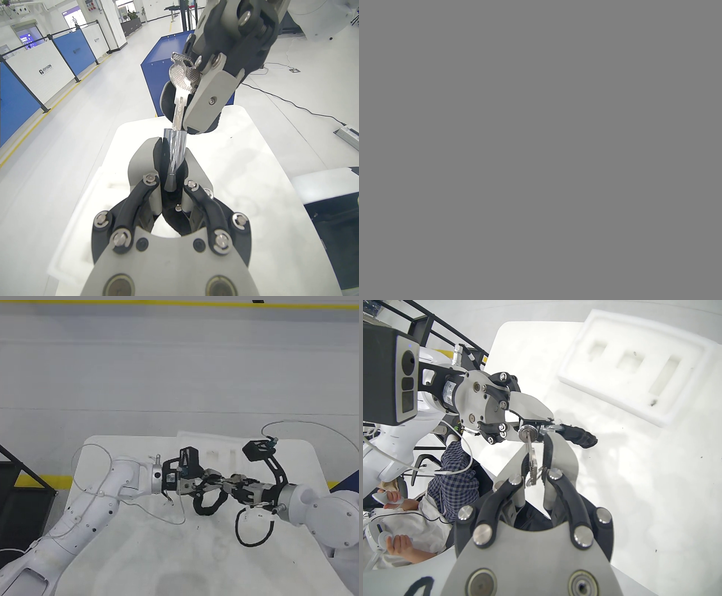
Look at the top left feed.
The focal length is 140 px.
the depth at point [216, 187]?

37 centimetres.

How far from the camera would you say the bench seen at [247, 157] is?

42 centimetres.

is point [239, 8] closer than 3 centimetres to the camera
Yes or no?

No

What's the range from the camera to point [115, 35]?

Around 445 centimetres.

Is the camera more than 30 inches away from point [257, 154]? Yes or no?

No

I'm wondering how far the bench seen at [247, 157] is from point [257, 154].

approx 4 centimetres

